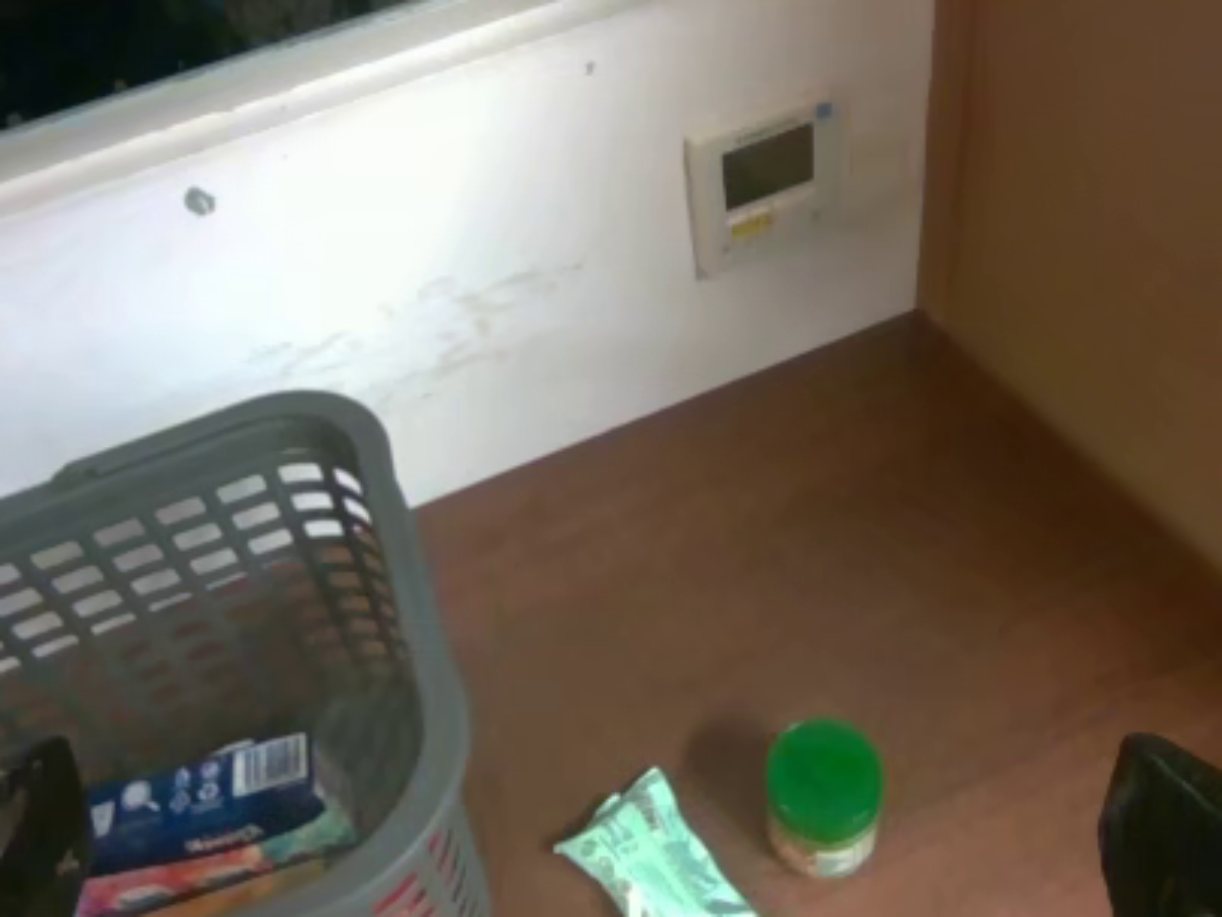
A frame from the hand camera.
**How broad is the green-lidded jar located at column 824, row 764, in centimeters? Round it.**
6

